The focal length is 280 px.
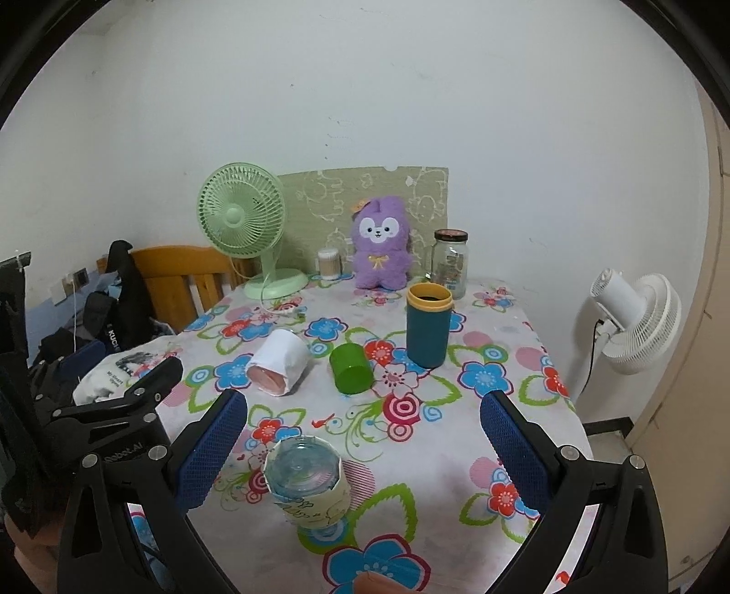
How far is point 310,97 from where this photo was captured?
0.556 meters

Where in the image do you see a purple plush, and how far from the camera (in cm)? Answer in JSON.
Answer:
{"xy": [381, 251], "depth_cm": 61.6}

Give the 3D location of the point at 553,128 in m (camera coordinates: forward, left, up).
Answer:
(0.478, -0.484, 0.467)

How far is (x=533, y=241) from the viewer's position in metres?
0.623

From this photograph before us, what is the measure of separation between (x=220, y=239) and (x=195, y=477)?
592mm

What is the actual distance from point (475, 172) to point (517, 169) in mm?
114

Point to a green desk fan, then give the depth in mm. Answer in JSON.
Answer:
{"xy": [244, 229], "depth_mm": 532}

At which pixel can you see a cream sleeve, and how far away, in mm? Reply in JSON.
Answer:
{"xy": [318, 510], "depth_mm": 172}

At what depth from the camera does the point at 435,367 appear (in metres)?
0.390

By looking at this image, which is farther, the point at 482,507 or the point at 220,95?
the point at 220,95

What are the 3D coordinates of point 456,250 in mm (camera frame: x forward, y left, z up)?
(543, -189, 126)

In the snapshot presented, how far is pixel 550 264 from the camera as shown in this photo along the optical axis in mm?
637

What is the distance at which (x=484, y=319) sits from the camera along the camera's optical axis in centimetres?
50.5

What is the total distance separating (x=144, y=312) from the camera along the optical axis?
2.842 ft

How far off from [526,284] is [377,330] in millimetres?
475

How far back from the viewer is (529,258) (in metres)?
0.646

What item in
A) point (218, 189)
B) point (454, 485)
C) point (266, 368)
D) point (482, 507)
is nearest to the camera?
point (482, 507)

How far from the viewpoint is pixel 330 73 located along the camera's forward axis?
51.8 cm

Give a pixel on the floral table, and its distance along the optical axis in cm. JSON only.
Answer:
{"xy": [438, 439], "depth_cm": 27.8}

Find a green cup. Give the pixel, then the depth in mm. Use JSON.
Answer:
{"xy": [350, 368], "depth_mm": 332}

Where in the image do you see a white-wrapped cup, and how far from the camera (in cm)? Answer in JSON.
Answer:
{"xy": [278, 362], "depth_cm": 33.3}

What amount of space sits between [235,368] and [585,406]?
1205mm
